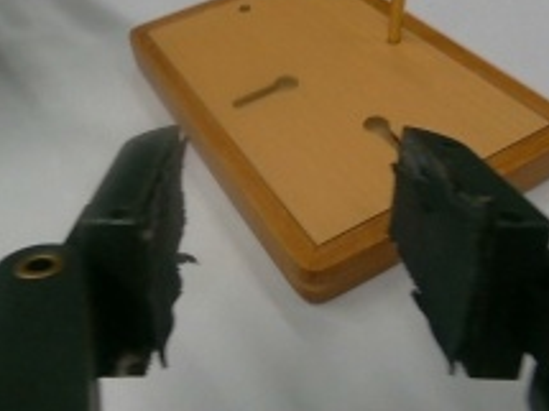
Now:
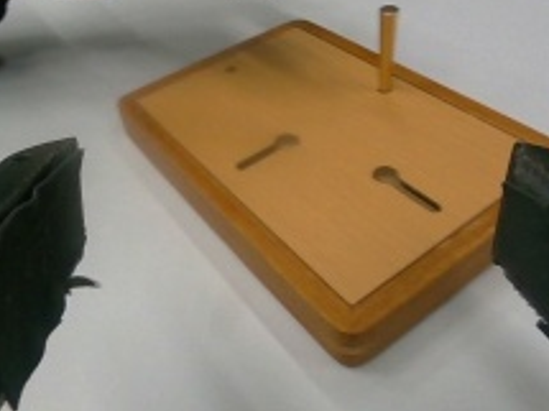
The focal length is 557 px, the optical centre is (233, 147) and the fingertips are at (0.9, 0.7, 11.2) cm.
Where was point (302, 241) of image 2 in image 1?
[279, 184]
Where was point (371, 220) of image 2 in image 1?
[353, 167]
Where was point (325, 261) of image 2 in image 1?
[301, 202]
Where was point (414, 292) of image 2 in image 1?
[379, 238]
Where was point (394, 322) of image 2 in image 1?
[359, 264]
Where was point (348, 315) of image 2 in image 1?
[311, 254]
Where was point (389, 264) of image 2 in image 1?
[361, 210]
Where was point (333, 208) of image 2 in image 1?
[315, 153]
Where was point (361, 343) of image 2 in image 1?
[321, 281]
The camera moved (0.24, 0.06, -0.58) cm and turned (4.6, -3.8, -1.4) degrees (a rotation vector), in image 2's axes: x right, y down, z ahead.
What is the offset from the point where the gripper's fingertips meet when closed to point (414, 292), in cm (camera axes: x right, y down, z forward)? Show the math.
In image 1: (379, 238)
Lens distortion: small
With the camera's turn undone = (379, 238) rotated by (-4.6, 3.8, 1.4) degrees = (419, 291)
Shift in x = 419 - 414 = 5 px, too small to triangulate
Estimated depth ≈ 17.6 cm
Right of the camera = (x - centre x) × depth / focal length = (414 - 233) × 17.6 / 557 = 5.7 cm
Down from the camera = (y - centre y) × depth / focal length = (292 - 147) × 17.6 / 557 = 4.6 cm
From the fingertips = (right, down, depth) - fingertips = (5.7, 4.6, 17.6) - (0.9, 0.7, 11.2) = (4.8, 3.9, 6.4) cm
Between the fingers? no
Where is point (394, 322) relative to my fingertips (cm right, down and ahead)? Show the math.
In image 1: (359, 264)
Lens distortion: small
With the camera's turn undone = (359, 264) rotated by (-4.6, 3.8, 1.4) degrees = (398, 318)
Shift in x = 398 - 394 = 4 px, too small to triangulate
Estimated depth ≈ 17.5 cm
Right of the camera = (x - centre x) × depth / focal length = (394 - 233) × 17.5 / 557 = 5.1 cm
Down from the camera = (y - centre y) × depth / focal length = (322 - 147) × 17.5 / 557 = 5.5 cm
From the fingertips = (right, down, depth) - fingertips = (5.1, 5.5, 17.5) - (0.9, 0.7, 11.2) = (4.2, 4.8, 6.3) cm
Between the fingers? no
